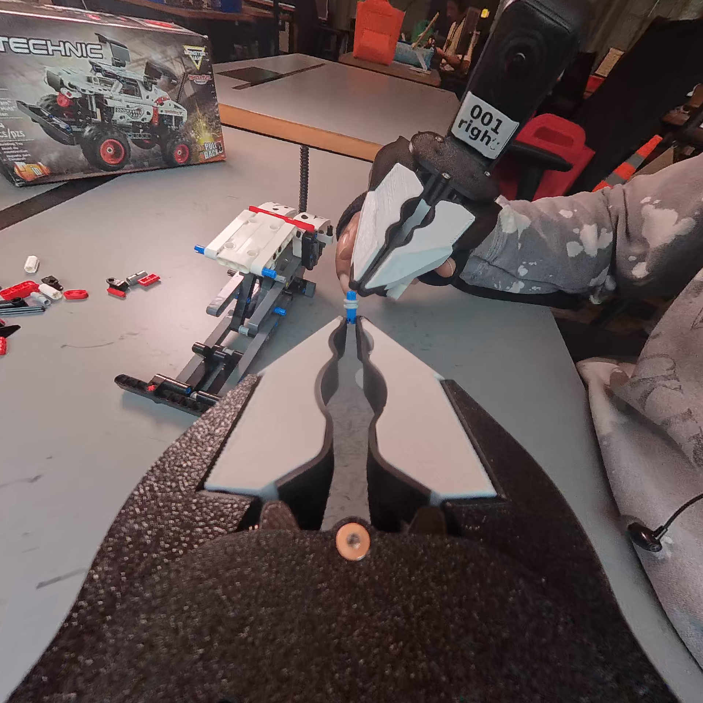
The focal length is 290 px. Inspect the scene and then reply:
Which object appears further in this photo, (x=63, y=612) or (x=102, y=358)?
(x=102, y=358)

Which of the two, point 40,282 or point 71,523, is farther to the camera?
point 40,282

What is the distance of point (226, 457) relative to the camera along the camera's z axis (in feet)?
0.231

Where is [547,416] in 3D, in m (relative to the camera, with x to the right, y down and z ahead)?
(0.166, 0.055, 0.249)

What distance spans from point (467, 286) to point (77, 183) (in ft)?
1.623

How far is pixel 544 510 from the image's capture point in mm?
60

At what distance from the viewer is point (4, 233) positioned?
28.6 centimetres

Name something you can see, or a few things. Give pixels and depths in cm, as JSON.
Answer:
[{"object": "grey table", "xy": [95, 437], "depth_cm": 18.0}, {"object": "small blue peg", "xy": [350, 302], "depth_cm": 14.3}, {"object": "half-built truck", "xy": [243, 296], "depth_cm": 23.5}]

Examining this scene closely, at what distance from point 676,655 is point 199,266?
0.437 meters

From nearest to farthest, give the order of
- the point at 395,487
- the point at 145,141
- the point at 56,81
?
the point at 395,487 < the point at 56,81 < the point at 145,141

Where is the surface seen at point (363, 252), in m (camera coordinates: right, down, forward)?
(0.006, -0.052, 0.155)

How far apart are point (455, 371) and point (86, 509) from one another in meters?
0.266

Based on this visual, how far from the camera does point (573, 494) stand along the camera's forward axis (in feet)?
0.679

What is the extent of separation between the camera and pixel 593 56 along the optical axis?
10.084 feet

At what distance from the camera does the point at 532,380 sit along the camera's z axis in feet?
0.897

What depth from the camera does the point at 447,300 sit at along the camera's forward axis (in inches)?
13.19

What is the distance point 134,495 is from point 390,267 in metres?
0.135

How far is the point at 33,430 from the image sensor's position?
0.580 ft
